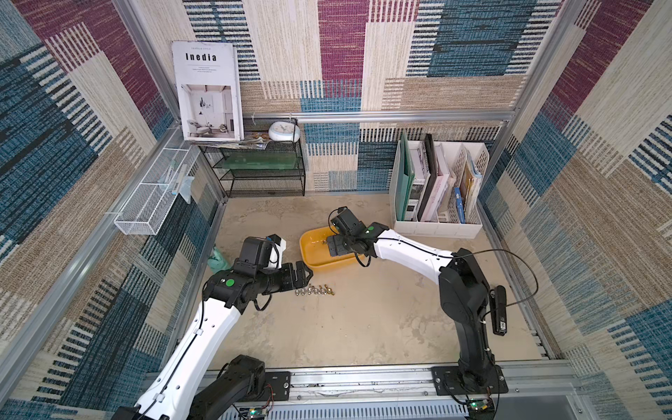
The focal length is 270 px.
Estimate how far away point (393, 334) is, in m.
0.84
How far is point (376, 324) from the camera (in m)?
0.86
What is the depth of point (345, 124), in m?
1.01
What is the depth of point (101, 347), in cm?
63.3
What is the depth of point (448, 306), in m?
0.54
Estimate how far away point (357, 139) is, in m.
1.07
